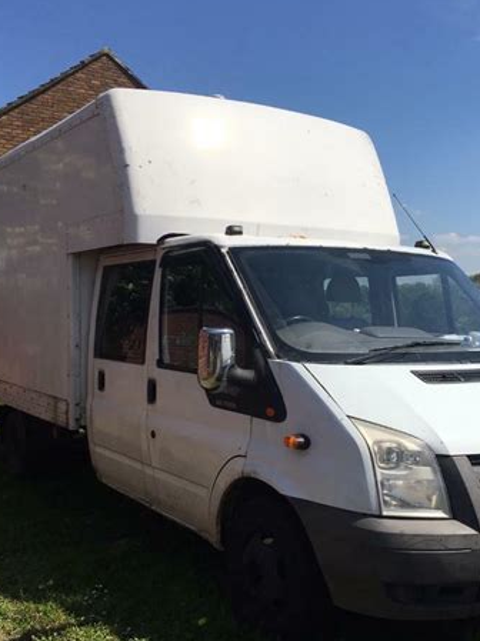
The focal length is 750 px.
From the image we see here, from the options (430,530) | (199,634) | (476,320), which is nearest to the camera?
(430,530)

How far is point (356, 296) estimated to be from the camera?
14.6 ft

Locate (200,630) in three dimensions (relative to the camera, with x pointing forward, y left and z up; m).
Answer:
(3.88, 0.21, -1.64)

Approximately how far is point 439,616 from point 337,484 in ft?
2.40

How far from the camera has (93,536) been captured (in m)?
5.67

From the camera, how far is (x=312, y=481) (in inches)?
135

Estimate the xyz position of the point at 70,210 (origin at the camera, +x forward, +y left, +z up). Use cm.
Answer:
(565, 126, 81)

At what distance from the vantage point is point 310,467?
11.3 feet

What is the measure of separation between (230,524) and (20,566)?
192 cm

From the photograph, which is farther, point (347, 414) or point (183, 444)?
point (183, 444)

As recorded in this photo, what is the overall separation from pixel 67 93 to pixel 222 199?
17.5 meters

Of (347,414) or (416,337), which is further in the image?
(416,337)

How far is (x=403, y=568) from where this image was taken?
3166 mm

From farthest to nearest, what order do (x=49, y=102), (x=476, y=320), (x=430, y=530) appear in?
(x=49, y=102)
(x=476, y=320)
(x=430, y=530)

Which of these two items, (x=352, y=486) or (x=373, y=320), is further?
(x=373, y=320)

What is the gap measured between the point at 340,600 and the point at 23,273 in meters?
4.37

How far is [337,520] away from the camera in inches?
130

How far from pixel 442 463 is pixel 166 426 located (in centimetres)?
193

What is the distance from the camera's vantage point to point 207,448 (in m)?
4.17

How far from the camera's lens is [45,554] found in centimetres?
529

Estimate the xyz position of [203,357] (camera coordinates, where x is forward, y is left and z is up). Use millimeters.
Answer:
(3819, 185, -190)

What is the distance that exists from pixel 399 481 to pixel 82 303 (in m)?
3.27

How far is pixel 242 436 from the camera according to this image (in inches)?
154
